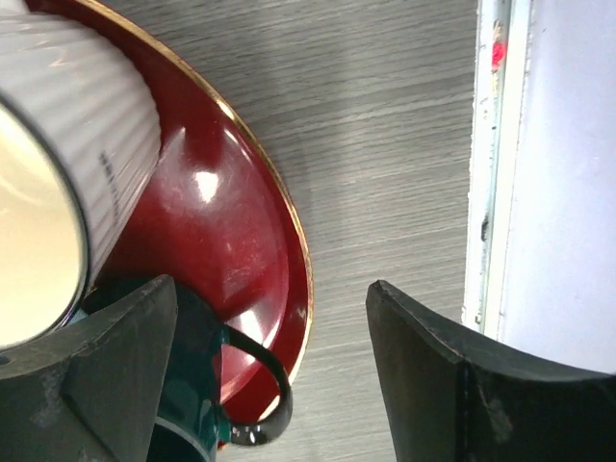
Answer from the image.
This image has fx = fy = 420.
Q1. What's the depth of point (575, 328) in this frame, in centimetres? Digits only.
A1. 23.9

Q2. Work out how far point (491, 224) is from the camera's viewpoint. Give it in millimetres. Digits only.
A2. 288

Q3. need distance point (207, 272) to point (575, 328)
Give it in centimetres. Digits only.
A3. 20.5

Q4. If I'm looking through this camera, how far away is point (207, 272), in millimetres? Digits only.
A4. 219

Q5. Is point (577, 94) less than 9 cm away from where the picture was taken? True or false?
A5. False.

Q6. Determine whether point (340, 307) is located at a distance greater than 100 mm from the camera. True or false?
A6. True.

